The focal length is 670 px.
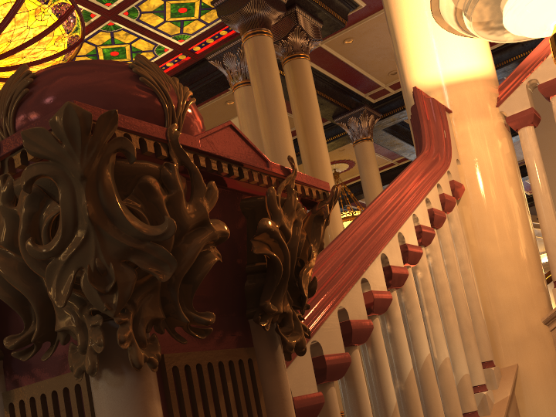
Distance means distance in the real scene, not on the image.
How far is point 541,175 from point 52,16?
280 inches

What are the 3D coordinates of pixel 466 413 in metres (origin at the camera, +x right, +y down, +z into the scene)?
(0.55, 0.59, 1.85)

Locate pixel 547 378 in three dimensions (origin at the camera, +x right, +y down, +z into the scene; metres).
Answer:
(0.91, 0.56, 2.14)

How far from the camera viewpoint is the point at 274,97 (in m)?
7.98

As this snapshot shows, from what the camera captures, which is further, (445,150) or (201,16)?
(201,16)

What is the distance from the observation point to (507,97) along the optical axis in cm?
243

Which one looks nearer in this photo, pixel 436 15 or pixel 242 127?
pixel 436 15

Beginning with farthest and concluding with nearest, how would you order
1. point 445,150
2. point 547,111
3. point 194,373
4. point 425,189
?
1. point 547,111
2. point 445,150
3. point 425,189
4. point 194,373

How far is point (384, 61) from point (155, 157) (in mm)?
10956

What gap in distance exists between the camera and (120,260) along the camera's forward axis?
0.69 m

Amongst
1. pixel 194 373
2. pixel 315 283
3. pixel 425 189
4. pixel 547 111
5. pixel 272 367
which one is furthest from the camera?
pixel 547 111

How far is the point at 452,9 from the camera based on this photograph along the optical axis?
5.57ft

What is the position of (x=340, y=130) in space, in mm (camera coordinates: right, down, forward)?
(1200, -1476, 13231)

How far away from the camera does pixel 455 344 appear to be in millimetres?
1906

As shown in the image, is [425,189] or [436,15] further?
[425,189]

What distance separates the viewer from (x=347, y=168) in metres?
16.0

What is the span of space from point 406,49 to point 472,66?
0.85ft

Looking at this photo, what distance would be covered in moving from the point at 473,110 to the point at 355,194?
14.9m

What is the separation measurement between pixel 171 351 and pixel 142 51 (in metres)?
9.36

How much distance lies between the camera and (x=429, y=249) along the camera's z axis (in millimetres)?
1992

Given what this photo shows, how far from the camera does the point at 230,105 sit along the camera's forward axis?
11758 millimetres

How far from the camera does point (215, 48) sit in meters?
9.89

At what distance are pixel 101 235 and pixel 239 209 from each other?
25cm
